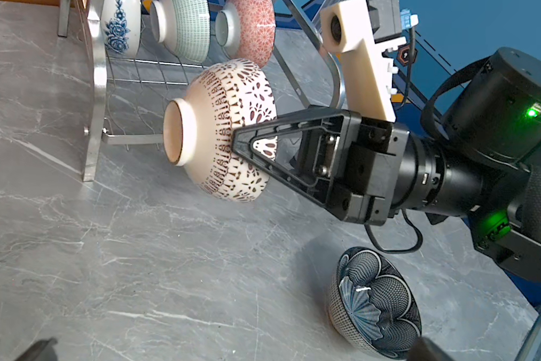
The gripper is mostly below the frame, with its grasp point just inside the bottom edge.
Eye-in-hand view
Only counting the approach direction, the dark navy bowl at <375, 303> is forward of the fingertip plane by 25 centimeters.
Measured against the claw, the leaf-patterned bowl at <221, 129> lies left.
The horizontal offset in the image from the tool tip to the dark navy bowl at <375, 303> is 17 centimeters right.
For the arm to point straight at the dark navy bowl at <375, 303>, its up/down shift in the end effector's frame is 26 centimeters down.
